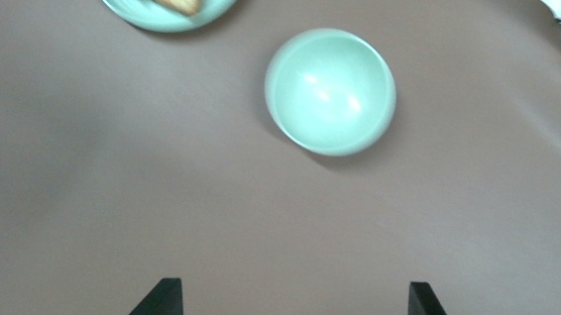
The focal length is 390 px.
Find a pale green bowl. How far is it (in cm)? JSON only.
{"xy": [331, 91], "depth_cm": 45.6}
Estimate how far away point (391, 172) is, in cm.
46.3
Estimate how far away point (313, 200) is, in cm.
45.8
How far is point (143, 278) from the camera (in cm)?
44.6
